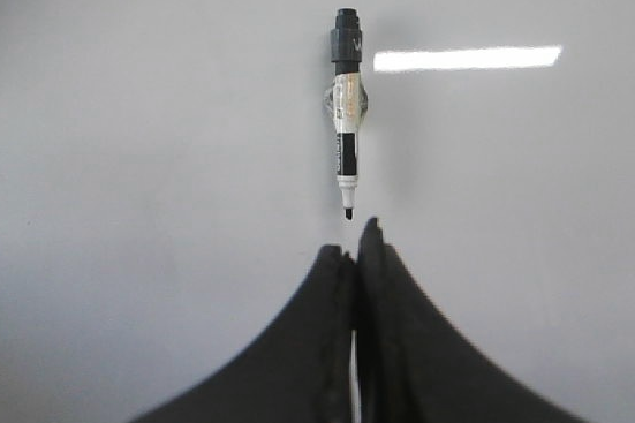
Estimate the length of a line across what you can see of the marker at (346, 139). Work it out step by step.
Real span: about 13.7 cm
Edge pixels: (346, 8), (346, 217)
Apparent span = 217 - 8 = 209 px
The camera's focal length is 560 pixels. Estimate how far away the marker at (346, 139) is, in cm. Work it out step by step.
Distance = focal length * real span / apparent span = 560 * 13.7 / 209 = 36.7 cm
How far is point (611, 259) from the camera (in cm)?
40.8
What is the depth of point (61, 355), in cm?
39.9
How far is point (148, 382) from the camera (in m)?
0.403
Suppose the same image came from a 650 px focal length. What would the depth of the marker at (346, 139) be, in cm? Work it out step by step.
Distance = focal length * real span / apparent span = 650 * 13.7 / 209 = 42.6 cm
